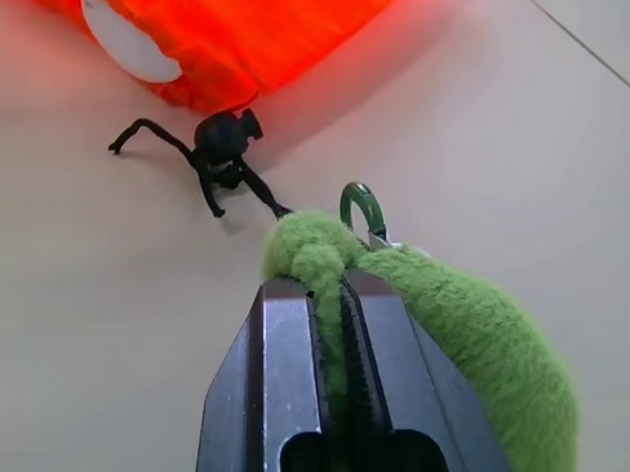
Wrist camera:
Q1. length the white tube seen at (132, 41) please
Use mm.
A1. 40 millimetres

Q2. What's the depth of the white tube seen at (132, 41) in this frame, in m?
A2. 0.167 metres

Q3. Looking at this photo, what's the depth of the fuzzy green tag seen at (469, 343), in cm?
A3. 8.9 centimetres

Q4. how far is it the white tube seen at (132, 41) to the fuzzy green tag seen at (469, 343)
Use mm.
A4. 142 millimetres

